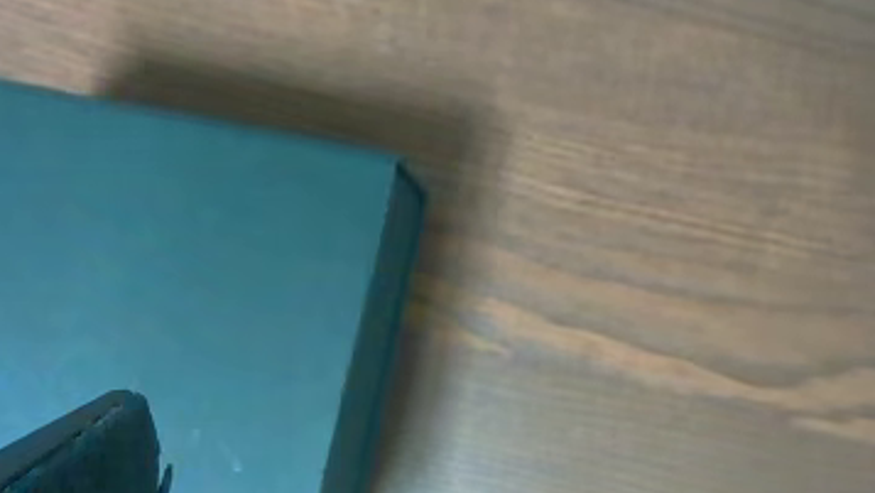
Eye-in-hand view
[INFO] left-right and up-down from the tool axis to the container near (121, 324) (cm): 16.5 to the left and 12.0 down
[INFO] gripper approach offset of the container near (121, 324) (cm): 18.8
